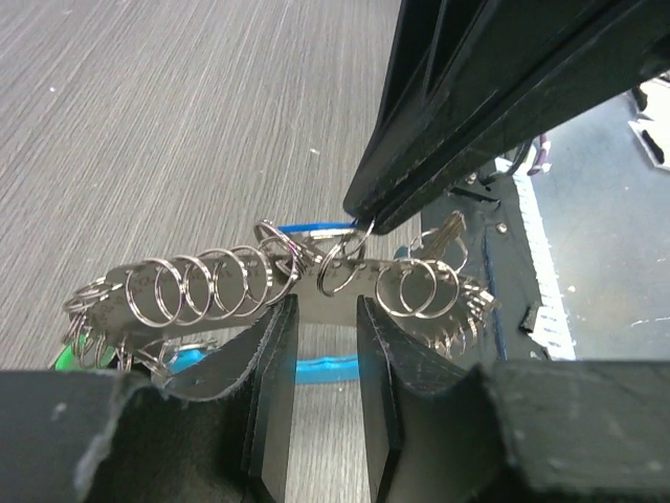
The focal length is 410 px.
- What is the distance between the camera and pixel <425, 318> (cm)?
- 16.2 centimeters.
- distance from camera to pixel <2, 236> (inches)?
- 8.8 inches.
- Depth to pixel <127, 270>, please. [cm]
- 14.2 centimeters.
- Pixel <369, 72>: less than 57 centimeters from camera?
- Yes.
